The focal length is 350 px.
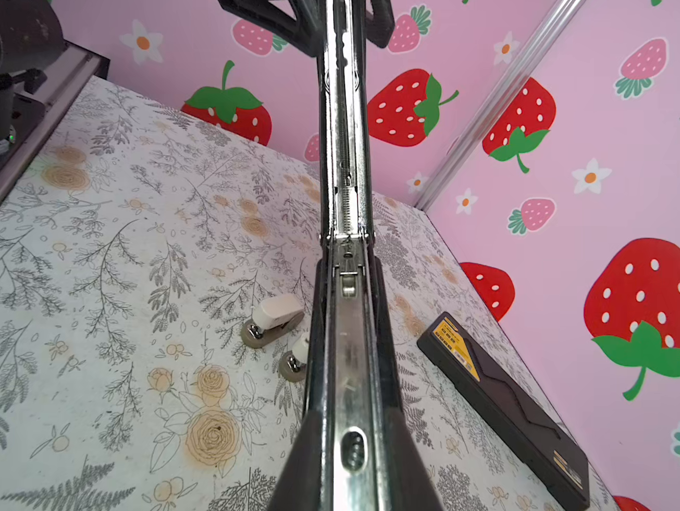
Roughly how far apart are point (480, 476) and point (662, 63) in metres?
0.67

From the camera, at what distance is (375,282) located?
0.11 meters

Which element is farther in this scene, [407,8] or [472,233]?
[472,233]

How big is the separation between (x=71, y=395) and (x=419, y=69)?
73.4 cm

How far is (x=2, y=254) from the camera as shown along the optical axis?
0.29 m

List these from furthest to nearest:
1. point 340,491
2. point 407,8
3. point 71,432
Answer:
point 407,8 > point 71,432 > point 340,491

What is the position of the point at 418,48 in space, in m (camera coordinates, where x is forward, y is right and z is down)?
(0.681, 0.160, -0.395)

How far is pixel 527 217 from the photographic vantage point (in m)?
0.70

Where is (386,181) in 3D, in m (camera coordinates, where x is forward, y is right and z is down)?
(0.876, 0.119, -0.178)

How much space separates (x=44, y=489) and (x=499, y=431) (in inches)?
17.14

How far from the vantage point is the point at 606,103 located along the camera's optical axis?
609 mm

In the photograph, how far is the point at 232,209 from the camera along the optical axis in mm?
478

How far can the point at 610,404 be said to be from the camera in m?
0.53

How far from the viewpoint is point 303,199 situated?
1.963ft

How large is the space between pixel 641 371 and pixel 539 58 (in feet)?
2.00

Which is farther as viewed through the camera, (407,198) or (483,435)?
(407,198)

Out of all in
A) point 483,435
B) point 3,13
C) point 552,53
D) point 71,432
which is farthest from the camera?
point 552,53

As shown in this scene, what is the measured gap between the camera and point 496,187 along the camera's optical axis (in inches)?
30.42

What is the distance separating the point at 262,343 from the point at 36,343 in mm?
166

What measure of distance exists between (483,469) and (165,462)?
32.0cm

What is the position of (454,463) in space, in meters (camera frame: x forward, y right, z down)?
(0.376, 0.121, 0.202)

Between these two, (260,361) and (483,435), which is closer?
(260,361)

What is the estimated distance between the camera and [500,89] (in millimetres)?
771
